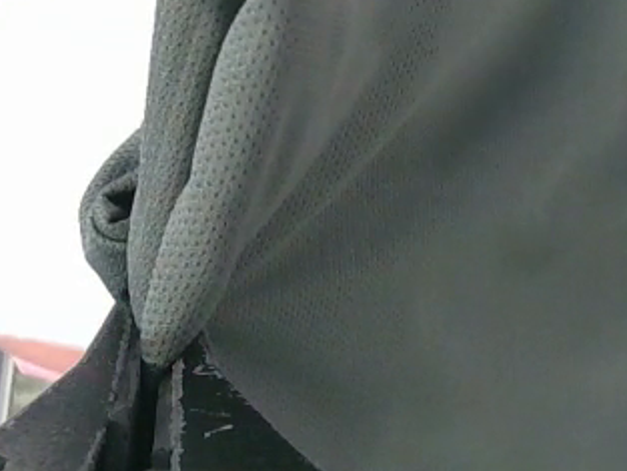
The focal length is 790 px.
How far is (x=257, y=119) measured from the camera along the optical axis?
10.2cm

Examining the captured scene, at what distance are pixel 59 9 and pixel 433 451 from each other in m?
0.343

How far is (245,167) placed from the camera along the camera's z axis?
0.104m

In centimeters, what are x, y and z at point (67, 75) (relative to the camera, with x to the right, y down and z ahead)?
(-12.9, -8.4, 39.8)

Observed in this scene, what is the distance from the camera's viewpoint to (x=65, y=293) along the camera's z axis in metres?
0.337

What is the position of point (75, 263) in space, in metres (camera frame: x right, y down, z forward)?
(-0.106, 0.012, 0.337)

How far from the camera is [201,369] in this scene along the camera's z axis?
106 mm

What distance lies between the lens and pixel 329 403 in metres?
0.149

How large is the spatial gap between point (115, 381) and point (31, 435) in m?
0.019

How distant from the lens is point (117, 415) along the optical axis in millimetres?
89

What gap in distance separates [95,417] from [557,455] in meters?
0.160

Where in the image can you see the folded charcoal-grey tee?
(459, 143)

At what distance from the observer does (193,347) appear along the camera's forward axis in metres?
0.116

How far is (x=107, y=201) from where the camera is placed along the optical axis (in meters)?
0.133
